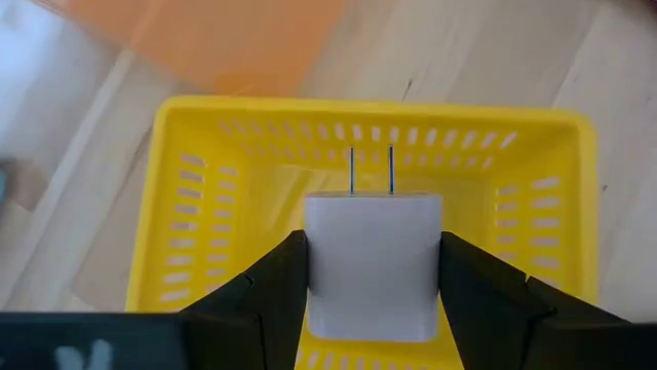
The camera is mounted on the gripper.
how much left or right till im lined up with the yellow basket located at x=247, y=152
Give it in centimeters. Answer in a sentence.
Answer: Relative to the jaws, the side-to-side position of the yellow basket located at x=247, y=152 is 5.1 cm left.
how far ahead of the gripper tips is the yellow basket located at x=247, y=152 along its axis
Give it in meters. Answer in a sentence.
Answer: Along where the gripper points, the separation between its tips and the yellow basket located at x=247, y=152 is 0.062 m.
